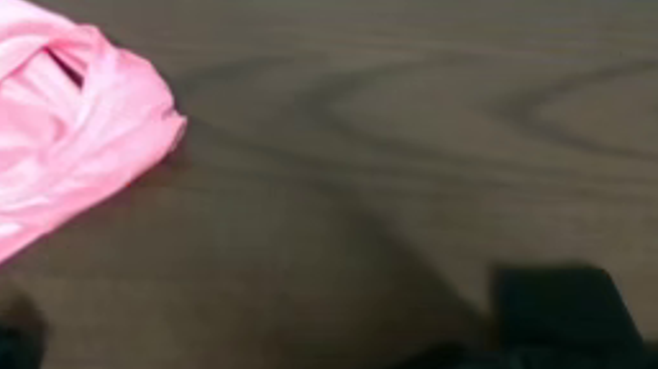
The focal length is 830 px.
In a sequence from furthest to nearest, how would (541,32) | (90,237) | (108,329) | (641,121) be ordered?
(541,32)
(641,121)
(90,237)
(108,329)

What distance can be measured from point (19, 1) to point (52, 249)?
5.85 inches

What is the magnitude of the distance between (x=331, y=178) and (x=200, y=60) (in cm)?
11.0

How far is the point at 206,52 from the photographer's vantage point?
485 mm

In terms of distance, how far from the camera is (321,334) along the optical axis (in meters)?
0.39

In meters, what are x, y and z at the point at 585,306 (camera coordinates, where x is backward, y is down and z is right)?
(-0.399, 0.059, 0.122)

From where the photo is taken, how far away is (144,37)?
491 millimetres

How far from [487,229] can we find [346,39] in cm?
14.5

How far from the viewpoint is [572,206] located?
43.4 centimetres

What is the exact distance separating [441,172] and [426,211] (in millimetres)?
26

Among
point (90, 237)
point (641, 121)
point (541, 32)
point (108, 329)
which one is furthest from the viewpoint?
point (541, 32)

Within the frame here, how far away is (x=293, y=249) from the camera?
1.361 feet

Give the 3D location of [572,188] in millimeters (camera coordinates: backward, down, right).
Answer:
(-441, 3, 127)

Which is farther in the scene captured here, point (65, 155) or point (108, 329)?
point (65, 155)

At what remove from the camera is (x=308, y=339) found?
1.274ft

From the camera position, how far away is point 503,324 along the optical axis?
39.6cm

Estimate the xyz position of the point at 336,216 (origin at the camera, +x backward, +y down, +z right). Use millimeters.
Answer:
(-426, 17, 4)

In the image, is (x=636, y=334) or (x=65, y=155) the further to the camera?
(x=65, y=155)

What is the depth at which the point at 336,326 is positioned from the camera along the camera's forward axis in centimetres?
39.2

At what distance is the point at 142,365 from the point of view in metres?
0.38

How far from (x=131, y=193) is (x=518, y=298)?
0.664 feet

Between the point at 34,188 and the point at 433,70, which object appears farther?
the point at 433,70

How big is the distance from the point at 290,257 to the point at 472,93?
0.15 meters
